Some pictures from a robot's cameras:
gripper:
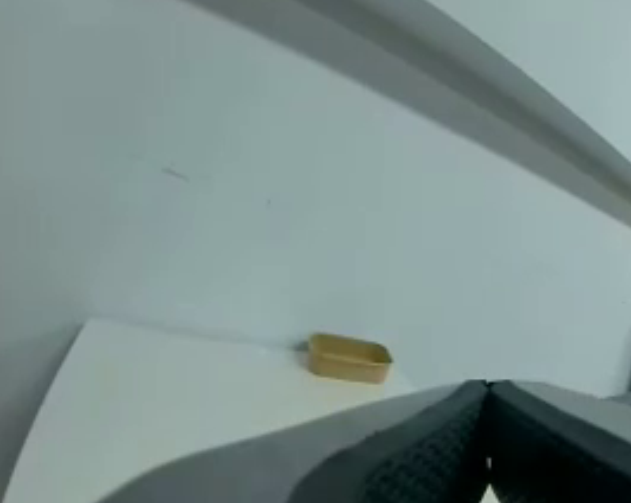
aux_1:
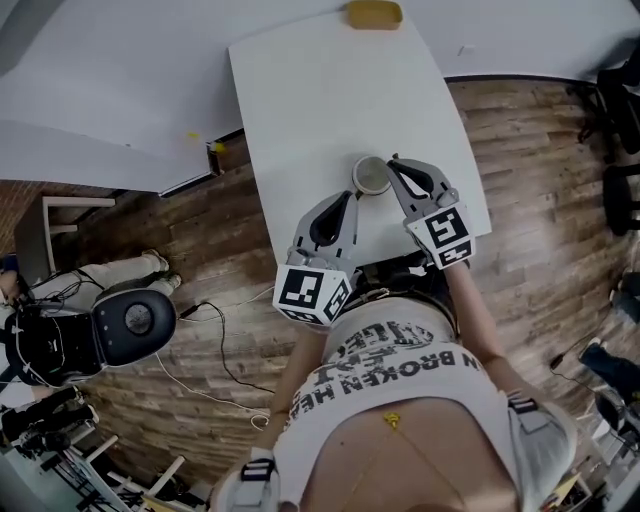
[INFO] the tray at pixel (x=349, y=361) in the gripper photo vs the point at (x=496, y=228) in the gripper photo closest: the tray at pixel (x=349, y=361) in the gripper photo
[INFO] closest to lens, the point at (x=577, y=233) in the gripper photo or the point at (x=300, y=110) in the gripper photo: the point at (x=300, y=110) in the gripper photo
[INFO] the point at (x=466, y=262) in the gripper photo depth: 936 mm
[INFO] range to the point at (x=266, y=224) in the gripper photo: 785 mm
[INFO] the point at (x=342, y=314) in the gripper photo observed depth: 866 mm
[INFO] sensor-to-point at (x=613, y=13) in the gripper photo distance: 738 mm
